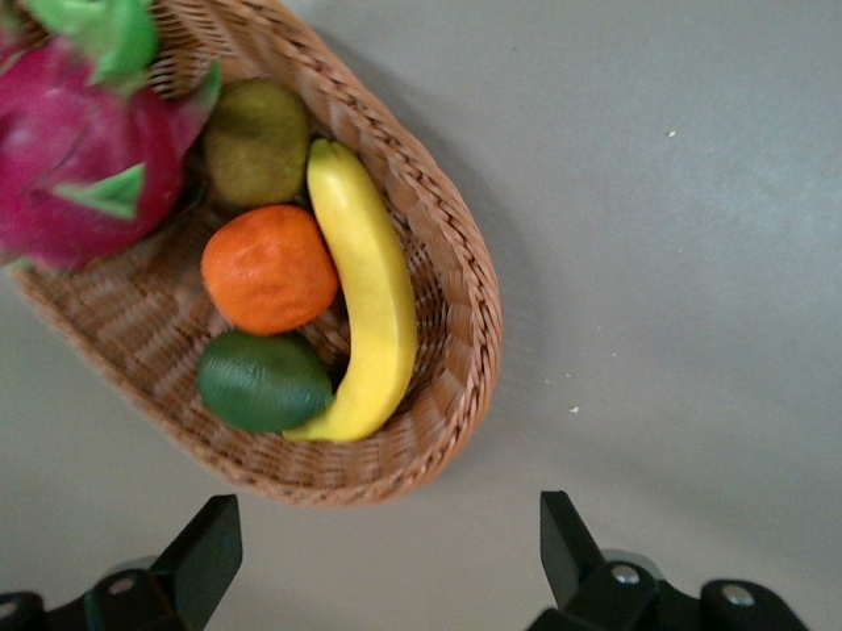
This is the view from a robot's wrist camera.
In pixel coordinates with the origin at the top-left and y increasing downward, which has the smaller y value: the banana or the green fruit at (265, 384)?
the banana
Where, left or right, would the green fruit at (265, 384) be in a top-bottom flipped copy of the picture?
left
